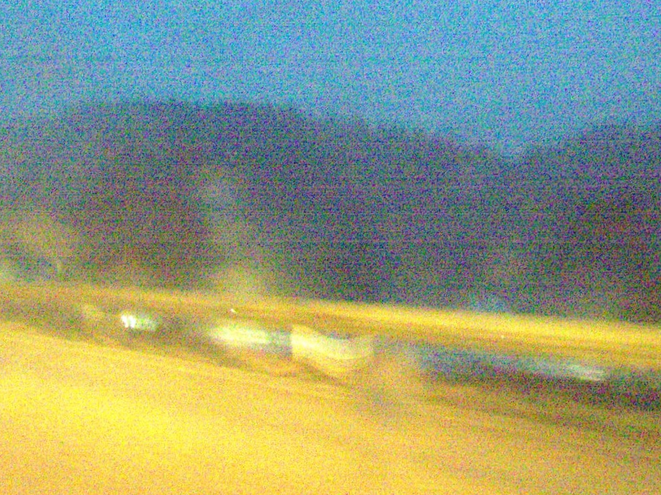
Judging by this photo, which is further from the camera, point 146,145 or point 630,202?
point 146,145

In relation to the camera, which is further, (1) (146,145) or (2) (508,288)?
(1) (146,145)

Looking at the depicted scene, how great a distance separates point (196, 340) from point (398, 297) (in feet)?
80.8

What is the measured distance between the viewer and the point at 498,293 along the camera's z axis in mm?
6319

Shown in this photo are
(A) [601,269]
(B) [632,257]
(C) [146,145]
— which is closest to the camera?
(B) [632,257]

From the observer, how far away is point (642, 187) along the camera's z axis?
2080 cm

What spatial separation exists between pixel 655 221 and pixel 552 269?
3.00 meters

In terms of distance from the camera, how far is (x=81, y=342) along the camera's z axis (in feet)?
99.2

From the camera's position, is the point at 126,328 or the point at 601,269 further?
the point at 126,328

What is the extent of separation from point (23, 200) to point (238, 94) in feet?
5.72

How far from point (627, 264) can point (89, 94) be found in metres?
20.9

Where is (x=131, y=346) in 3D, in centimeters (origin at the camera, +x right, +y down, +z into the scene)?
(-835, 402, 2839)

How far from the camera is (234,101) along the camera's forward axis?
193 centimetres

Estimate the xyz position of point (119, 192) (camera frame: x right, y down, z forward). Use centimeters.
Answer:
(-1115, -280, 3553)

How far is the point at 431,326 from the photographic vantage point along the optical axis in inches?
266

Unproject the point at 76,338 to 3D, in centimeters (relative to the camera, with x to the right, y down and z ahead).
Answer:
(-1147, 400, 3029)

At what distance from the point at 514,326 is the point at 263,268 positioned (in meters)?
63.1

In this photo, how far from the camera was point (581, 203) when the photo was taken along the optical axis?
68.4 ft

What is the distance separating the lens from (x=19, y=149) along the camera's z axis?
3.20 m

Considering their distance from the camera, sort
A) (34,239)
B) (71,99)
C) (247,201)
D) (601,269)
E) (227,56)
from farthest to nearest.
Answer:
(34,239)
(601,269)
(71,99)
(247,201)
(227,56)

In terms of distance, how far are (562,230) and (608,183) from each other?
2247 millimetres

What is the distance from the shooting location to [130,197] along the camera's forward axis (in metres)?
33.8

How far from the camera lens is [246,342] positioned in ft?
89.7
